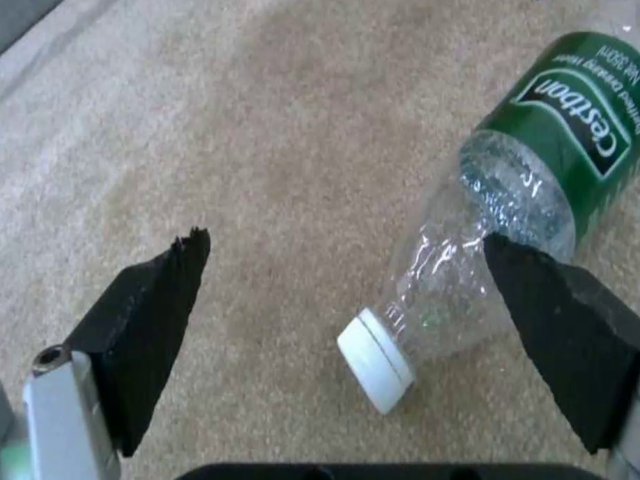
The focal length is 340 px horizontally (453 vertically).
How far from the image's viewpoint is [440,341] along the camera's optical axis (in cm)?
14.1

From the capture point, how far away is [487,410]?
151 mm

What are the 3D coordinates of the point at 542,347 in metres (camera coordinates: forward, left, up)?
(0.094, -0.062, -0.023)

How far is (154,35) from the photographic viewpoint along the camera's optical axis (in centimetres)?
42.7

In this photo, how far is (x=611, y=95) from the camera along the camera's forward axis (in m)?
0.13

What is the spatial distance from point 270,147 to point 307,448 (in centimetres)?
17.1

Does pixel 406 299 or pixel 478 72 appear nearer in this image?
pixel 406 299

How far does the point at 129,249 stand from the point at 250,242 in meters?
0.11

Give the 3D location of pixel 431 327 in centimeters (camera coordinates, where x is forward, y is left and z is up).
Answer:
(14.0, -4.6, -2.7)

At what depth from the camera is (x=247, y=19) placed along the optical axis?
374 mm

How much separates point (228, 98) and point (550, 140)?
0.27 m

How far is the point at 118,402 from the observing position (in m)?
0.07

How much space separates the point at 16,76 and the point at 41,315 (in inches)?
15.83

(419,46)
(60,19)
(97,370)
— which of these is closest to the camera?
(97,370)

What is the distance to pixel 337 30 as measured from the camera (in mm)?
312

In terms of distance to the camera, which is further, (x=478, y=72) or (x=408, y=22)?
(x=408, y=22)

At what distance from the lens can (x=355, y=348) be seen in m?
0.14

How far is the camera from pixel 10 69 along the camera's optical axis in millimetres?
525

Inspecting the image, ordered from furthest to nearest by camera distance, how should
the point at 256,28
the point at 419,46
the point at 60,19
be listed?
the point at 60,19 → the point at 256,28 → the point at 419,46

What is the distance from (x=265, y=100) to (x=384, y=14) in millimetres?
119

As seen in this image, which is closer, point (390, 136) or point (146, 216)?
point (390, 136)

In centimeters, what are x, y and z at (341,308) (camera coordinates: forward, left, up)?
(19.1, -1.2, -2.9)

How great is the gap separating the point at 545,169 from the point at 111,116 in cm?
40.1
